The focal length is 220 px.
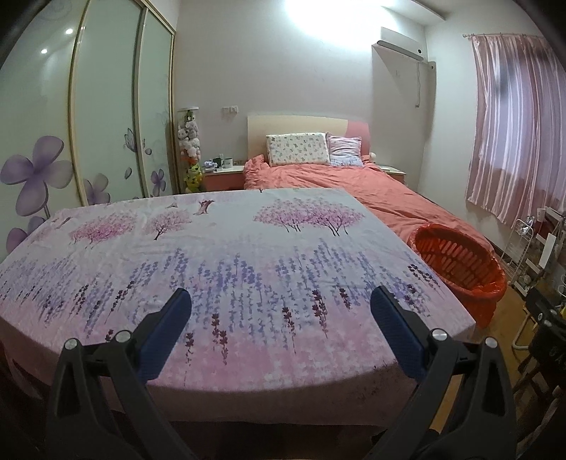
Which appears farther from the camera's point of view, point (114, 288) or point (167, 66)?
point (167, 66)

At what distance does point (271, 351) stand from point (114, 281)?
0.904 feet

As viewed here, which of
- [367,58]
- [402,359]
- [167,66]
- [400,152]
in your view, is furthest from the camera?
[400,152]

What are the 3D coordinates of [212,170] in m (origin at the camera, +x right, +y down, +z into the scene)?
(-0.720, -0.629, 2.115)

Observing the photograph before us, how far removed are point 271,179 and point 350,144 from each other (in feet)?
4.044

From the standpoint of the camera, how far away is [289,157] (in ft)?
7.116

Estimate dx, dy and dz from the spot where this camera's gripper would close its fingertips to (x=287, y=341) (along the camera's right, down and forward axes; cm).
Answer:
(0.6, 8.4, 8.3)

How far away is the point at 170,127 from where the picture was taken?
6.643ft

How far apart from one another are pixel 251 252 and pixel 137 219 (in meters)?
0.346

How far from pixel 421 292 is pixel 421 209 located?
126.5 centimetres

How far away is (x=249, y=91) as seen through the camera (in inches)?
81.01

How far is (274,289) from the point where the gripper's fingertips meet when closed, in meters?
0.163

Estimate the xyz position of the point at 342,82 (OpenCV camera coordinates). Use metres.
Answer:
(0.738, -1.809, 2.128)

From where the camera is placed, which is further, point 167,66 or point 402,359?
point 167,66

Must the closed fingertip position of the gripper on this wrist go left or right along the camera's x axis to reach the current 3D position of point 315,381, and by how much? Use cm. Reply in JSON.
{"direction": "right", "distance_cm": 3.2}

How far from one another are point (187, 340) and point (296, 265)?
19.8 centimetres

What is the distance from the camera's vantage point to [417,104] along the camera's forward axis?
231.4 centimetres

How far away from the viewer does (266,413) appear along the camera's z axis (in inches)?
6.40

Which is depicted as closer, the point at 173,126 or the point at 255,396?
the point at 255,396

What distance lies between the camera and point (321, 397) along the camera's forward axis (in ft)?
0.549

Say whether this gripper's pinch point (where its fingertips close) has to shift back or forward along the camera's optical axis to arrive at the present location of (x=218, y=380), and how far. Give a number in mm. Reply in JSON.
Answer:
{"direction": "forward", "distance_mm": 36}

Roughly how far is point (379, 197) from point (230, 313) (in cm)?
147.2

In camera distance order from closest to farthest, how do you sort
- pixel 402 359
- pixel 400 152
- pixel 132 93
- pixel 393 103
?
pixel 402 359, pixel 132 93, pixel 393 103, pixel 400 152

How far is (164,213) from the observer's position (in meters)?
0.507

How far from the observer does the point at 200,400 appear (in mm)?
152

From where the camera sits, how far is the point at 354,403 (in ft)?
0.572

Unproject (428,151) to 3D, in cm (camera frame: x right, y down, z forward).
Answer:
(220.4, -119.7, 257.3)
